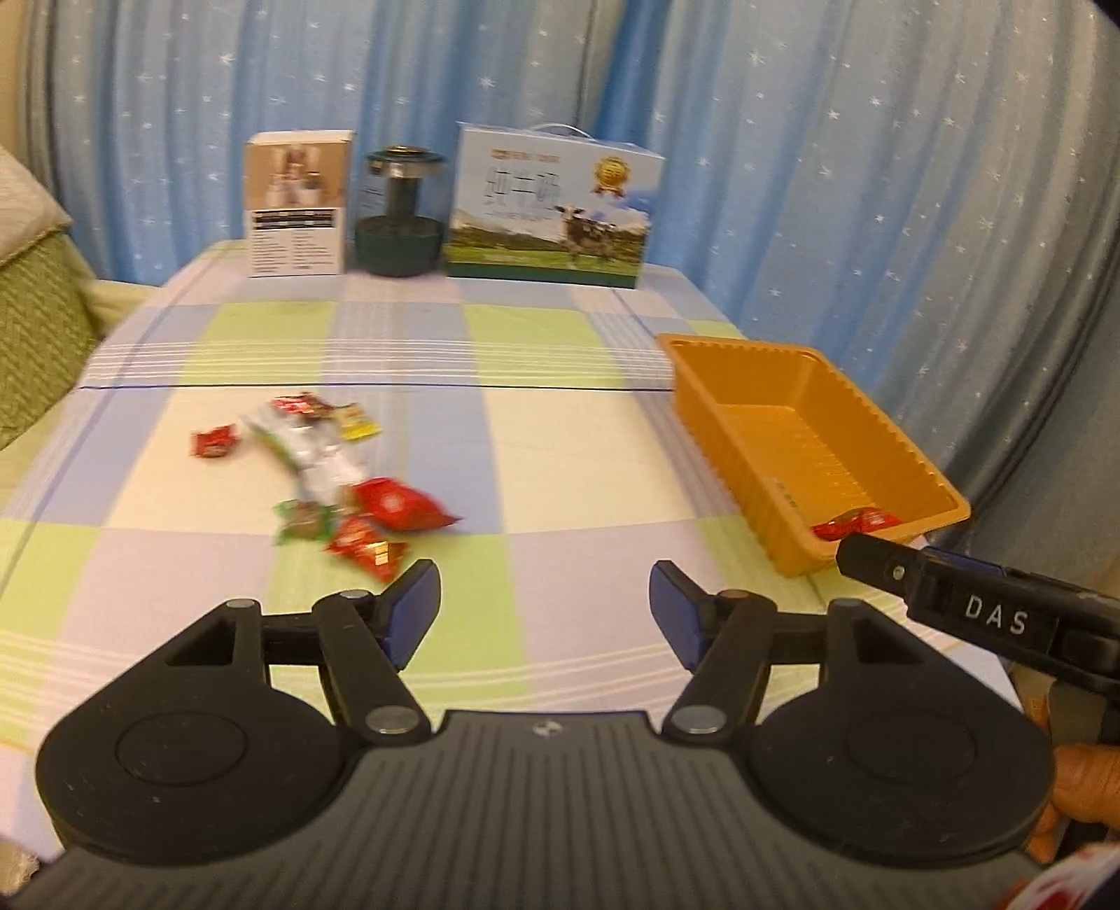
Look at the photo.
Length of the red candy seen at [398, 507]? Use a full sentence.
The actual length of the red candy seen at [398, 507] is close to 61 millimetres.
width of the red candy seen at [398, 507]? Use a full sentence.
Edge to edge, the red candy seen at [398, 507] spans 28 millimetres.
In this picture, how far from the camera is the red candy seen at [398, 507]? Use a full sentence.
Looking through the camera, the red candy seen at [398, 507] is about 307 millimetres away.
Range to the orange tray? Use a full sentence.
The picture puts the orange tray at a depth of 478 millimetres.
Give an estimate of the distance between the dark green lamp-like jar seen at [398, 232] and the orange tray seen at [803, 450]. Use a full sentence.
A straight line from the dark green lamp-like jar seen at [398, 232] to the orange tray seen at [803, 450] would be 537 millimetres long.
